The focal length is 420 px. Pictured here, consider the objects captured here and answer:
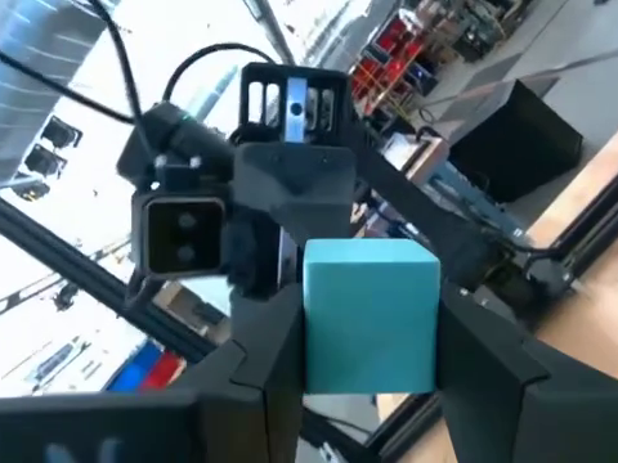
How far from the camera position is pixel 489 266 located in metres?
0.553

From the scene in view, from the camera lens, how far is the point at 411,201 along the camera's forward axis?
1.874 feet

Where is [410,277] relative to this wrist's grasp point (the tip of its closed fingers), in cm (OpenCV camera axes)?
(0.6, -0.8, -2.1)

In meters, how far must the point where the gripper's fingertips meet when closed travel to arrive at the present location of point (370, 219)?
1.717

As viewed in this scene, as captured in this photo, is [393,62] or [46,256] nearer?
[46,256]

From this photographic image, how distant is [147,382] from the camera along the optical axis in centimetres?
372.6

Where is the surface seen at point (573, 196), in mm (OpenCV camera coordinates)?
(431, -58, 650)

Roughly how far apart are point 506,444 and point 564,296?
57.0 cm

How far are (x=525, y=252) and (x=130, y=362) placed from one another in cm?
396.2

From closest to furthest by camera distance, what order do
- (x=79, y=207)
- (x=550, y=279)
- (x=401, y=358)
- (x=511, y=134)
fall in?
(x=401, y=358) < (x=550, y=279) < (x=511, y=134) < (x=79, y=207)

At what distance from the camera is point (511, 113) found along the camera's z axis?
2.149 m

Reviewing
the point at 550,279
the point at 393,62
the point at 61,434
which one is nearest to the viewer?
the point at 61,434

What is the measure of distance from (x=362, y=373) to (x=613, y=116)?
2761 mm

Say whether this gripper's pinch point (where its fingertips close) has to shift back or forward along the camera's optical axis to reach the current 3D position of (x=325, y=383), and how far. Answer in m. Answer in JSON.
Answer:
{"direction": "back", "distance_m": 0.020}

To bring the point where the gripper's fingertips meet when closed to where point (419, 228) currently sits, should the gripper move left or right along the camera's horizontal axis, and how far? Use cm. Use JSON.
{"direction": "right", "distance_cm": 13.7}

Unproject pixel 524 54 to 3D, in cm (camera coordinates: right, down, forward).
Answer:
(230.8, -189.4, 427.5)

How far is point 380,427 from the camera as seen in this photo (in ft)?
2.237

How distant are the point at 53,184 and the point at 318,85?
13.207 feet

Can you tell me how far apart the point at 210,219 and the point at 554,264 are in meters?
0.510

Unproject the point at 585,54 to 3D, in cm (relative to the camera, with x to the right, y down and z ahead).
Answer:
(210.7, -135.0, 301.7)

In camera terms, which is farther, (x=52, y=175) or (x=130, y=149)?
(x=52, y=175)

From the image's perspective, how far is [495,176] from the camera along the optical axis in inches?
95.30

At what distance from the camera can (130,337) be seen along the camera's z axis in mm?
4429

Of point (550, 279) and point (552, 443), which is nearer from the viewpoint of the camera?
point (552, 443)

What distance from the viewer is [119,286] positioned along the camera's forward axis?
0.604m

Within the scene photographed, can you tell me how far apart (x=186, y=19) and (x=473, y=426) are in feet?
13.489

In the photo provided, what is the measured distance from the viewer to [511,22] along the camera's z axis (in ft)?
16.737
